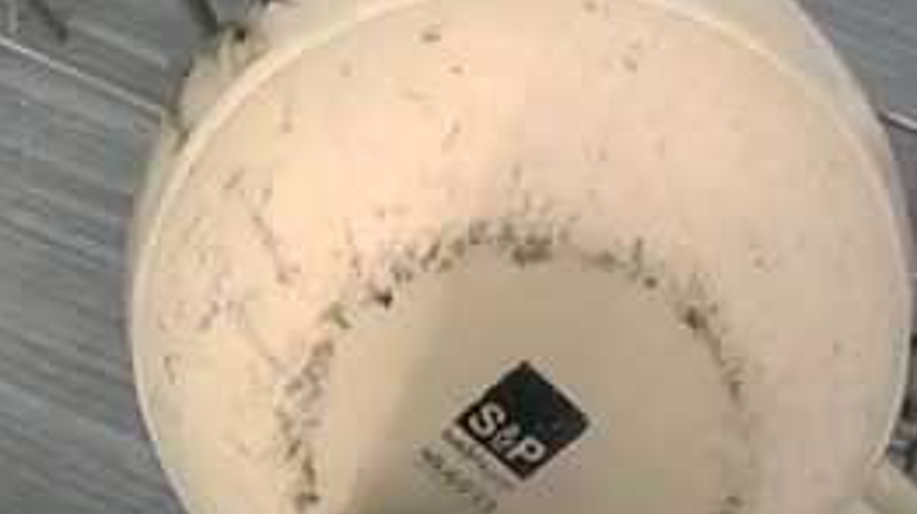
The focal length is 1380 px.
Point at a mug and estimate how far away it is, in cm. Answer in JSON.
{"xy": [523, 218], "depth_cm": 13.7}
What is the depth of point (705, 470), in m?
0.150
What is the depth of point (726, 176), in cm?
14.0
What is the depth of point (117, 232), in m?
0.281
